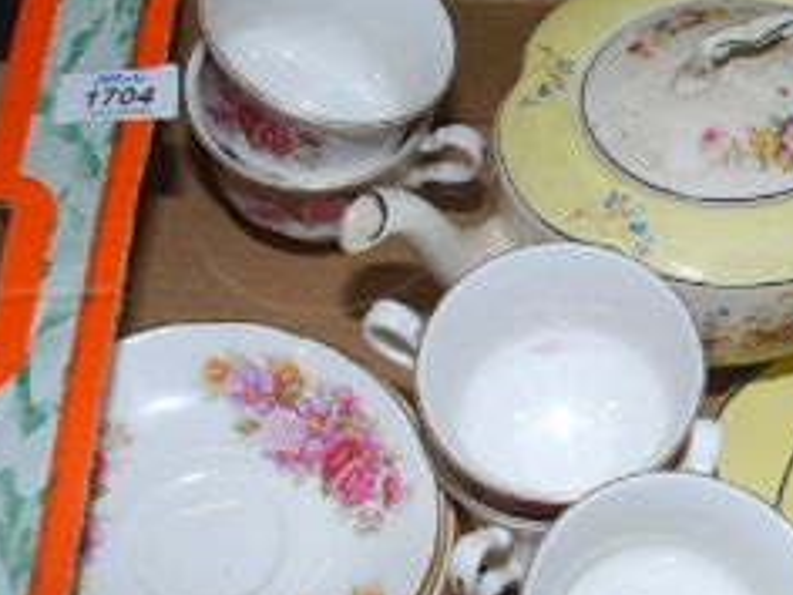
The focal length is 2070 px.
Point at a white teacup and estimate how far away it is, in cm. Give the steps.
Location: (549, 374)
Edges: (367, 341), (703, 381)
Size in pixels = sqrt((703 - 367)^2 + (381 - 341)^2) = 338 px
Physical size: about 10.9 cm
Distance = focal length * physical size / size in pixels = 2070 * 10.9 / 338 = 66.8 cm
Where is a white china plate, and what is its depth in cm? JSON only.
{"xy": [243, 529], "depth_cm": 66.3}
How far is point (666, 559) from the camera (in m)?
0.638
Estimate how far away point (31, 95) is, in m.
0.630
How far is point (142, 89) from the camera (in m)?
0.626
